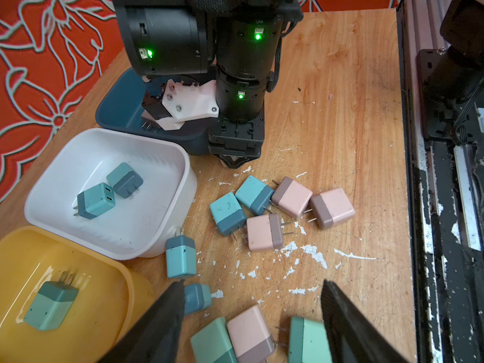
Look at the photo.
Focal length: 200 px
Which side should I shove the teal plug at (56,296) from, right or left, so it slides out of the frame across the closer side edge?
Answer: Right.
If the right half of the photo were blacked out, could you still see the part of the white tray at (130,232)?
Answer: Yes.
Which border of the frame, left or right, lies furthest from the white tray at (130,232)?
Answer: Right.
